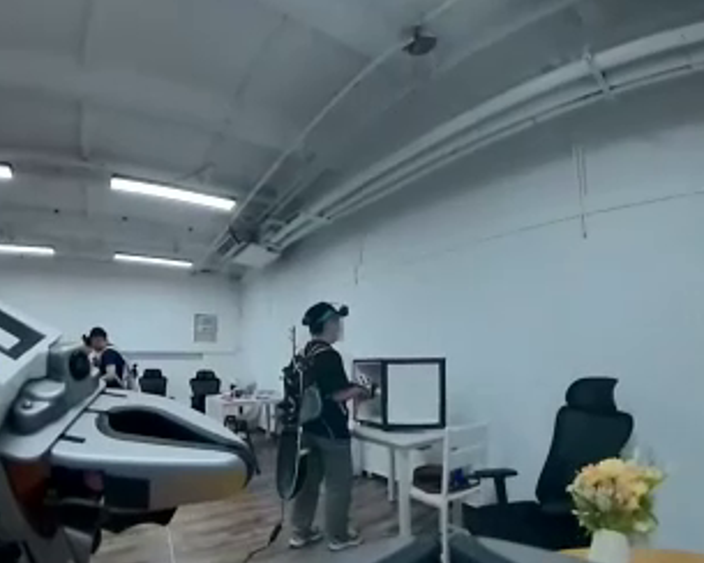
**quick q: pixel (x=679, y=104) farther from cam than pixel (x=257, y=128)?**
No

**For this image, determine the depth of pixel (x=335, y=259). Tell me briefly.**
From where the picture was taken, pixel (x=335, y=259) is about 4.28 m away.

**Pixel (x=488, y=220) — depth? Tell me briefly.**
From where the picture was taken, pixel (x=488, y=220) is about 2.52 m away.

